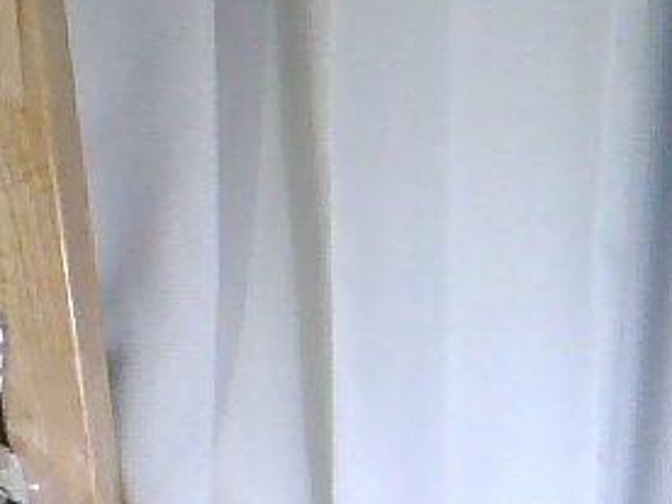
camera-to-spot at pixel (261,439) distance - 97.4cm
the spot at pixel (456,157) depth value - 89.9cm
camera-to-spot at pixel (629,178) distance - 89.4cm
